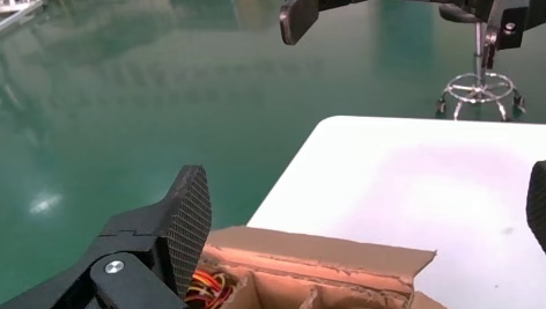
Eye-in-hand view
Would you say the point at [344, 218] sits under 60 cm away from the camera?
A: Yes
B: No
B
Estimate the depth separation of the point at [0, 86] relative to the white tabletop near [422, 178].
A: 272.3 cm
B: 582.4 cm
A
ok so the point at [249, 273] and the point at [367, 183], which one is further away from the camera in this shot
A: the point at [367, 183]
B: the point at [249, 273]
A
